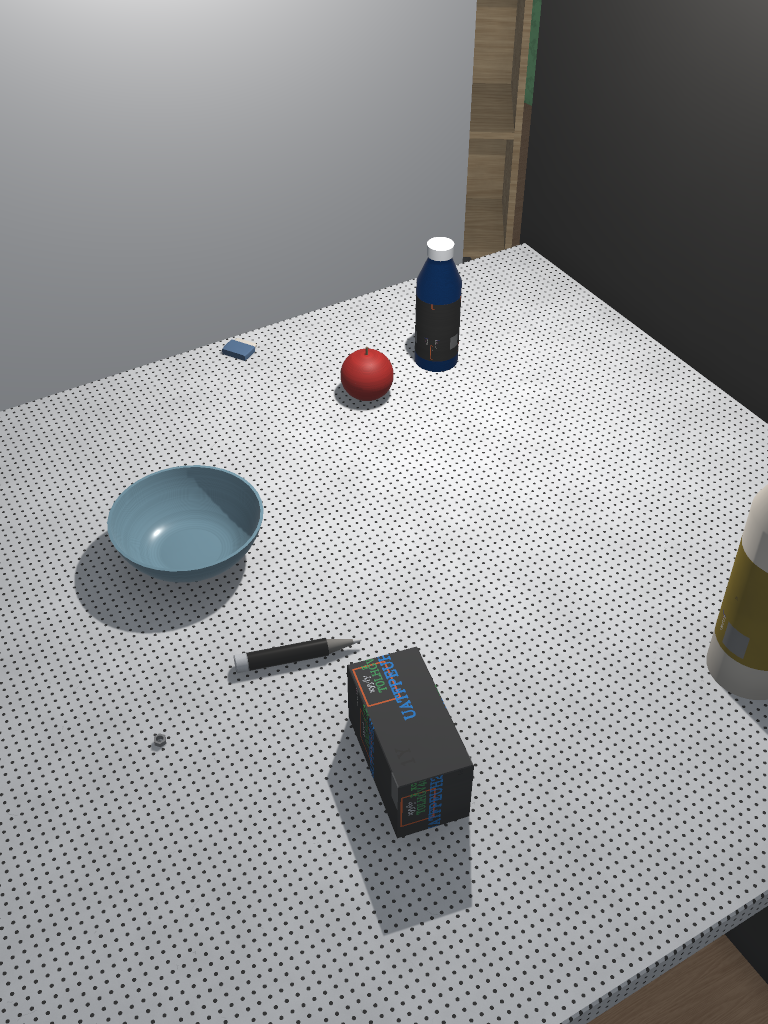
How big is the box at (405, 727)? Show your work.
True size ~ 14.2 cm
Edge pixels: (377, 657), (444, 823)
Size in the image = sqrt((444 - 377)**2 + (823 - 657)**2) = 179 px
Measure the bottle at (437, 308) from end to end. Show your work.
True size ~ 15.9 cm
Edge pixels: (436, 371), (440, 237)
Size in the image = sqrt((440 - 436)**2 + (371 - 237)**2) = 134 px
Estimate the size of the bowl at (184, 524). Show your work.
True size ~ 14.6 cm
Edge pixels: (112, 542), (262, 505)
Size in the image = sqrt((262 - 112)**2 + (542 - 505)**2) = 154 px
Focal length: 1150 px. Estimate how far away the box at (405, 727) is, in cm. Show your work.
Depth = focal length * true size / size in the image = 1150 * 14.2 / 179 = 91.2 cm
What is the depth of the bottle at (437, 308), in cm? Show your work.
Depth = focal length * true size / size in the image = 1150 * 15.9 / 134 = 136.5 cm
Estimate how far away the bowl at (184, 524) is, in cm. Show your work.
Depth = focal length * true size / size in the image = 1150 * 14.6 / 154 = 109.0 cm
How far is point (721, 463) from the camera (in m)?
1.236
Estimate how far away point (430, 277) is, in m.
1.280
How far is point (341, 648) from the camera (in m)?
1.036
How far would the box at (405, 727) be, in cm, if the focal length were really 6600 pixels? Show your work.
Depth = focal length * true size / size in the image = 6600 * 14.2 / 179 = 523.6 cm
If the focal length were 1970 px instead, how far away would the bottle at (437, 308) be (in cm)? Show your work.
Depth = focal length * true size / size in the image = 1970 * 15.9 / 134 = 233.8 cm
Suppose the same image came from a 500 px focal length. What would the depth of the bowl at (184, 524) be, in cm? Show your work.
Depth = focal length * true size / size in the image = 500 * 14.6 / 154 = 47.4 cm
